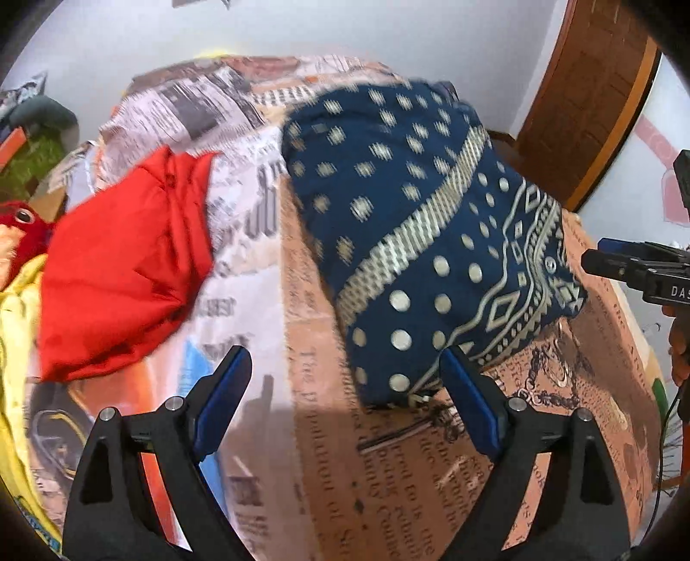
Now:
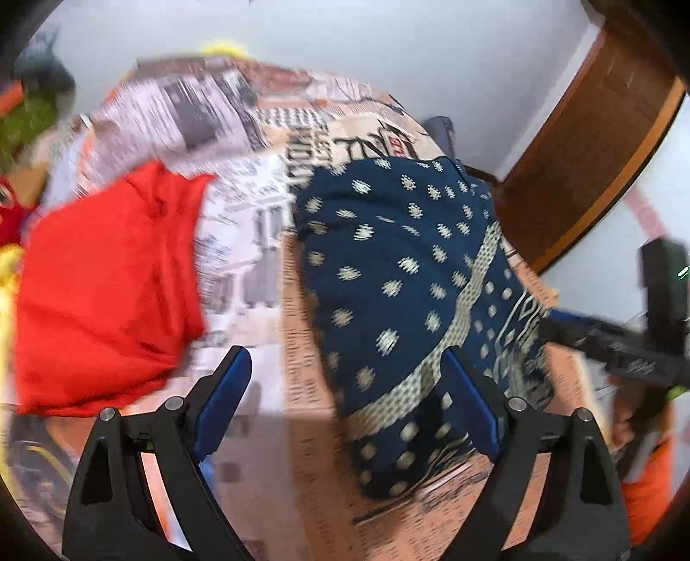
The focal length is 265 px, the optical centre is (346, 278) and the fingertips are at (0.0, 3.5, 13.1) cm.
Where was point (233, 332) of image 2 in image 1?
[237, 262]
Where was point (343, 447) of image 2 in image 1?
[347, 360]
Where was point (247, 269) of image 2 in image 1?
[249, 210]
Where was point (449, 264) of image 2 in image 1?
[429, 155]
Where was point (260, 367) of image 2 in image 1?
[261, 289]
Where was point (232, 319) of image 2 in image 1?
[235, 250]
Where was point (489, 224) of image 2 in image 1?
[472, 127]
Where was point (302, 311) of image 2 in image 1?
[300, 235]
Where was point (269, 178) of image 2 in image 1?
[267, 140]
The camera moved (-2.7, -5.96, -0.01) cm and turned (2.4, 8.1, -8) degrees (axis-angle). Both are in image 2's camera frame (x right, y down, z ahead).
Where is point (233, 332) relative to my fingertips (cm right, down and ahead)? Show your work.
In image 1: (237, 262)
Lens distortion: too large to triangulate
Estimated depth ~ 18.3 cm
Right of the camera ~ -8.5 cm
Down from the camera ~ 4.0 cm
Offset = (right, down, depth) - fingertips = (-8.5, 4.0, 18.3) - (0.0, 3.5, 13.1) = (-8.5, 0.5, 5.2) cm
Between the fingers? no
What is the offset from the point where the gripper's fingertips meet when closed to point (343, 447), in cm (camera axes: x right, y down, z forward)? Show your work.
In image 1: (347, 360)
Lens distortion: too large to triangulate
Estimated depth ~ 15.4 cm
Right of the camera ~ -0.2 cm
Down from the camera ~ 11.5 cm
Offset = (right, down, depth) - fingertips = (-0.2, 11.5, 15.4) - (0.0, 3.5, 13.1) = (-0.2, 8.0, 2.3) cm
Between the fingers? no
